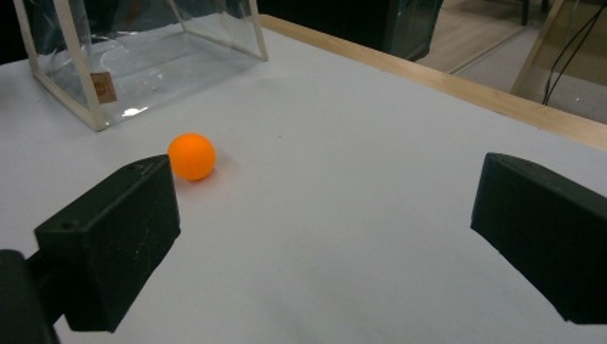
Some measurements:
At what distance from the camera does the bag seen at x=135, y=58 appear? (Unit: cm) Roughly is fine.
roughly 47 cm
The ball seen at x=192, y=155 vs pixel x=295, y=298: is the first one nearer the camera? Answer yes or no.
no
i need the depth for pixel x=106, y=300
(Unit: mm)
roughly 61 mm
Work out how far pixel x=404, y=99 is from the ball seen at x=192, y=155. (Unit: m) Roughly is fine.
roughly 0.26 m
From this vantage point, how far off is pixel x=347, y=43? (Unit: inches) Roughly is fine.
roughly 22 in
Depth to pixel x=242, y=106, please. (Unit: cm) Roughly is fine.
roughly 37 cm
